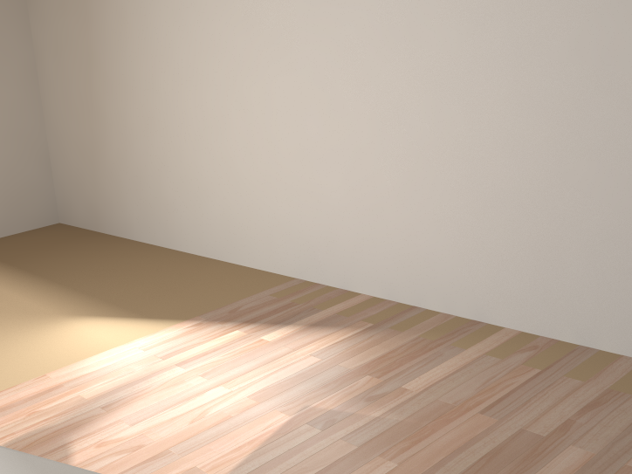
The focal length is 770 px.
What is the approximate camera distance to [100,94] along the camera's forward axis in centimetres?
571

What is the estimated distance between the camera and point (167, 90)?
502 centimetres

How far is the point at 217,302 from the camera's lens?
423 cm

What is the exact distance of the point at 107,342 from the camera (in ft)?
12.5

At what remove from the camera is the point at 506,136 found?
3232 millimetres

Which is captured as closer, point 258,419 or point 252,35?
point 258,419

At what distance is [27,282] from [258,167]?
1.78 m

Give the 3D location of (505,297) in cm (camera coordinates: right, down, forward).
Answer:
(82, 25, 346)

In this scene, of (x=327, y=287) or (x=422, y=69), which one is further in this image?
(x=327, y=287)

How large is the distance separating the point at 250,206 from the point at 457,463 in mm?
2449

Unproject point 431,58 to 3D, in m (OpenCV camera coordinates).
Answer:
(0.52, -0.80, 3.40)

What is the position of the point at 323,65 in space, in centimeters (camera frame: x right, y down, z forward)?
(4, -88, 390)

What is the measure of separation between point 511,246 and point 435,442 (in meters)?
1.05

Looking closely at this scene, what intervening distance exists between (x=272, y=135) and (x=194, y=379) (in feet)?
5.18

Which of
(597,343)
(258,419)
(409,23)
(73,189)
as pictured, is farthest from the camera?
(73,189)

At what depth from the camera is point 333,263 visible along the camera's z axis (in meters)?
4.23

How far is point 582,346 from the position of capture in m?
3.25

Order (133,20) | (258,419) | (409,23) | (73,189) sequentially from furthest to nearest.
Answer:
(73,189) → (133,20) → (409,23) → (258,419)

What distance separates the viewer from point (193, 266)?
16.3ft

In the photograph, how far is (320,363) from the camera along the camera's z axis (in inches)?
131

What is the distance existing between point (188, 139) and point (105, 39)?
119cm

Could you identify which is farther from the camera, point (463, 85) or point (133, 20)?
point (133, 20)

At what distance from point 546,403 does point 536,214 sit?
0.79 meters
